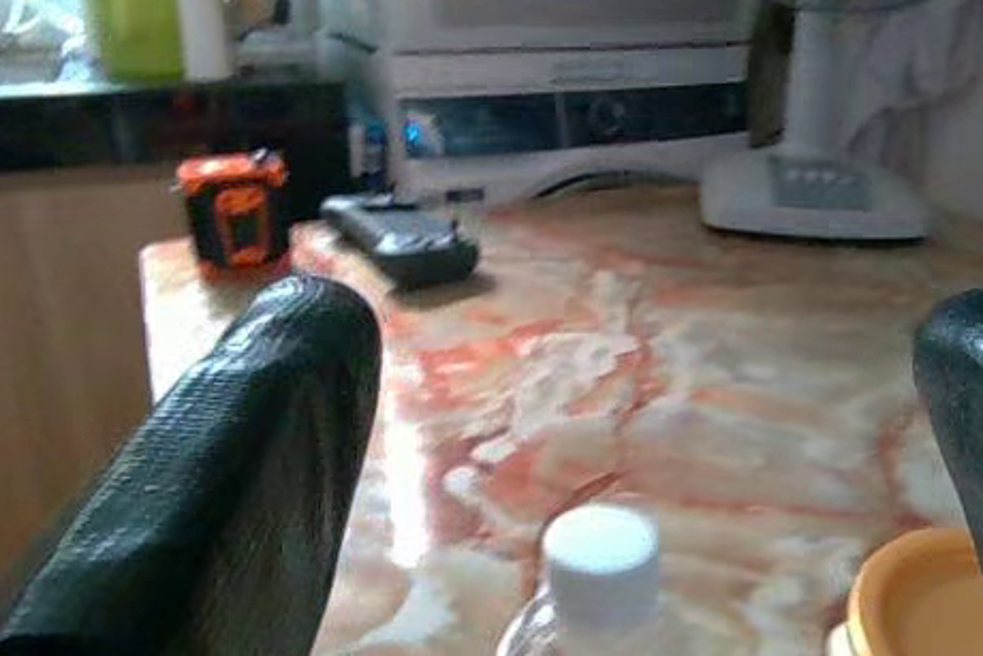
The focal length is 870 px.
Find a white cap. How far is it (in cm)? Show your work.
Pixel: (601, 550)
Edges: (600, 505), (600, 631)
Span in pixels = 631 - 505 = 126 px
Actual span ≈ 3.2 cm
Distance from the camera = focal length * actual span / span in pixels = 870 * 3.2 / 126 = 22.1 cm
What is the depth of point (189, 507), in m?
0.061
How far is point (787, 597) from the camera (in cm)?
39.4
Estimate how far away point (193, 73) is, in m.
1.136
